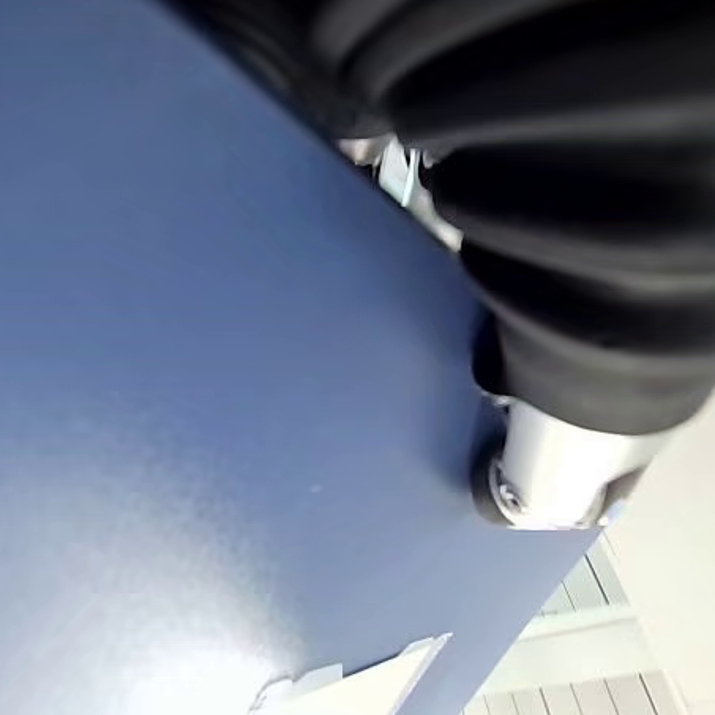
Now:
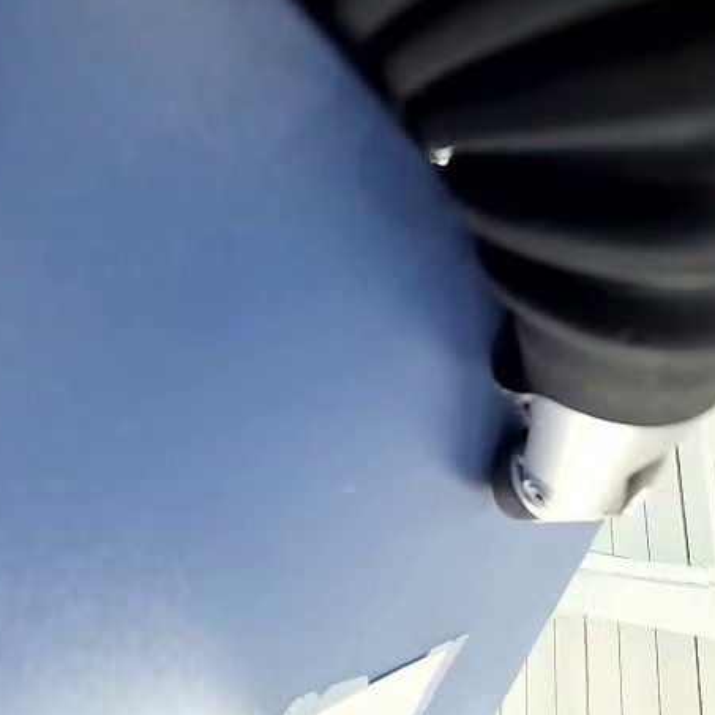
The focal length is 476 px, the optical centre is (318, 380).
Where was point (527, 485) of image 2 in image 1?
on the gripper
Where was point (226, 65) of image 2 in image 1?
out of view
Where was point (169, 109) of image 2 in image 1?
out of view
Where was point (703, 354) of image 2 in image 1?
on the gripper
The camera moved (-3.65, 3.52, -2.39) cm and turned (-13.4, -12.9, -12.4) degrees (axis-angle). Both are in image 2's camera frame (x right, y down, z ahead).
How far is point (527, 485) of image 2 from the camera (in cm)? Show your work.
Same point in image 1: it moves with the camera, so can't triangulate
Depth ~ 10.7 cm
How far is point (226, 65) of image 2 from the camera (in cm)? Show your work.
Same point in image 1: out of view, so can't triangulate
Depth ~ 5.1 cm
